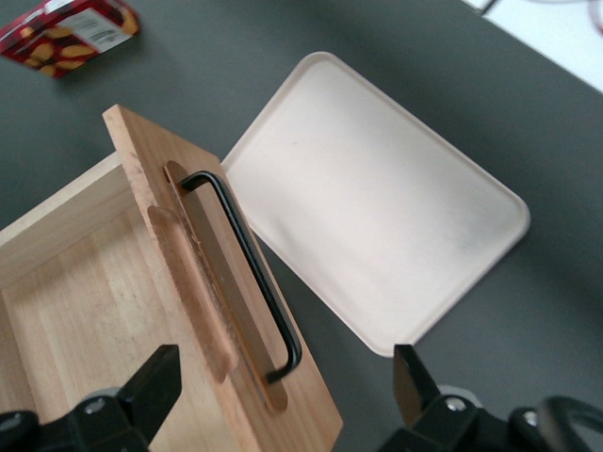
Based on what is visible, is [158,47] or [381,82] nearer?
[381,82]

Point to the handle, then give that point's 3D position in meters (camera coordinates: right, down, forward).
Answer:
(248, 254), at (-0.040, 0.020, 0.253)

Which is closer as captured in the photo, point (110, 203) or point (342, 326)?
point (110, 203)

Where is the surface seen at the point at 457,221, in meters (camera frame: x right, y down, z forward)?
(0.196, -0.006, 0.468)

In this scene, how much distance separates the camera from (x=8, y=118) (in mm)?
717

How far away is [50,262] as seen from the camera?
40.7 centimetres

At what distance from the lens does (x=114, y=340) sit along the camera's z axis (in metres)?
0.373

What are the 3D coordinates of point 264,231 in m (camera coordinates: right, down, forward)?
(-0.063, 0.007, 0.552)

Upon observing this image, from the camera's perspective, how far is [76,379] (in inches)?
15.22

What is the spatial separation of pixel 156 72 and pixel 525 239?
2.039 ft

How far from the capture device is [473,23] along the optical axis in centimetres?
47.5

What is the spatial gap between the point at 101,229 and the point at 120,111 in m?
0.181

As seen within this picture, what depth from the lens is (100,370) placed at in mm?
376

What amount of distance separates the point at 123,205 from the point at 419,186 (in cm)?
35.8

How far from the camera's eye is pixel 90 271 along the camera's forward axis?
38.9cm

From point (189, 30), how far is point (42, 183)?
0.402 metres

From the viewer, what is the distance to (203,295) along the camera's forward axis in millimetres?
228

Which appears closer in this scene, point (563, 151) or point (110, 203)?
point (110, 203)
